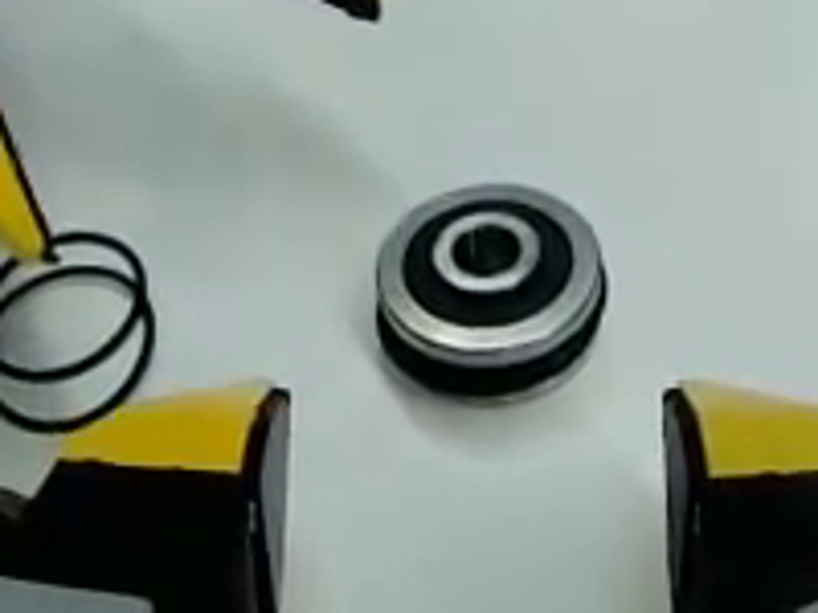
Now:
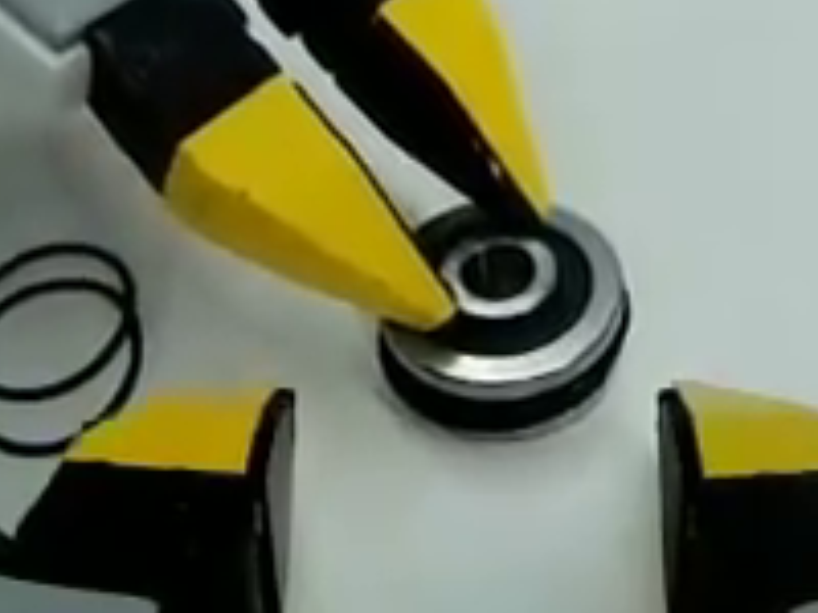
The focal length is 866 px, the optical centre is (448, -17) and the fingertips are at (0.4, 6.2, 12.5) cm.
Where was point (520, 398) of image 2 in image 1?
[505, 365]
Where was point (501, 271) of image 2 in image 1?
[488, 249]
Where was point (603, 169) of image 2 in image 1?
[579, 152]
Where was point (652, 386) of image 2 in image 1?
[648, 375]
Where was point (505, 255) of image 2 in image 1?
[491, 234]
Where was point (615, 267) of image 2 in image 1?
[594, 246]
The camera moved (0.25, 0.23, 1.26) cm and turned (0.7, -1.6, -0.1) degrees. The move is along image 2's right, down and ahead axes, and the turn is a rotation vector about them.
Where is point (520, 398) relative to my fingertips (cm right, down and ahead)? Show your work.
Same point in image 1: (505, 365)
Lens distortion: too large to triangulate
Depth ≈ 12.3 cm
Right of the camera ≈ 1.1 cm
Down from the camera ≈ 6.4 cm
Offset = (right, down, depth) − fingertips = (1.1, 6.4, 12.3) − (0.4, 6.2, 12.5) = (0.7, 0.2, -0.2) cm
Between the fingers? yes
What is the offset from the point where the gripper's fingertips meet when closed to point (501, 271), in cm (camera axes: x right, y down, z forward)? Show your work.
Same point in image 1: (488, 249)
Lens distortion: too large to triangulate
Depth ≈ 13.6 cm
Right of the camera ≈ 0.9 cm
Down from the camera ≈ 4.7 cm
Offset = (right, down, depth) − fingertips = (0.9, 4.7, 13.6) − (0.4, 6.2, 12.5) = (0.5, -1.5, 1.1) cm
Between the fingers? maybe
